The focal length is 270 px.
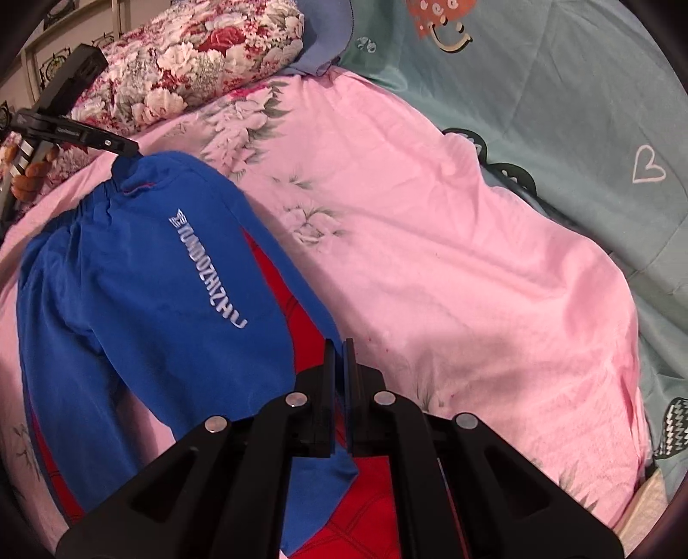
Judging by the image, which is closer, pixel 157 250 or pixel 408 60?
pixel 157 250

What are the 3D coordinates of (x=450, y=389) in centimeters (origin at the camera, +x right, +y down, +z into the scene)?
(8.4, 8.3, 17.8)

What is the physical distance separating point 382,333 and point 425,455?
0.143 metres

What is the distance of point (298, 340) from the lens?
0.510 feet

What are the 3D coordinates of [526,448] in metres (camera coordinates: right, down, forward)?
(0.163, 0.147, 0.152)

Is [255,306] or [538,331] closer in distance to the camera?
[255,306]

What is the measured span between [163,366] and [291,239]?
148 mm

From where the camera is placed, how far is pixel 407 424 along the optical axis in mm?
65

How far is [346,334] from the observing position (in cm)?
19.3

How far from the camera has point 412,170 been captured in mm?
264

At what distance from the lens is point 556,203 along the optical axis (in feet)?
0.701

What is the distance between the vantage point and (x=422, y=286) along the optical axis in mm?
211

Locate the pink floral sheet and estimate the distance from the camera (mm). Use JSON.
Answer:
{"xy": [430, 257], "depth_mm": 218}

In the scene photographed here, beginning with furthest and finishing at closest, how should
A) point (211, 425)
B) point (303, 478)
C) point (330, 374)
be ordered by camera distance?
point (303, 478) > point (330, 374) > point (211, 425)

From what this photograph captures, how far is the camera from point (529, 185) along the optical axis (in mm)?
232

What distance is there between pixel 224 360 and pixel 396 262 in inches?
6.03

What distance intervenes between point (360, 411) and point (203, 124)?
1.337 ft

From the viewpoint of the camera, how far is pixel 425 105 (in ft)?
1.064
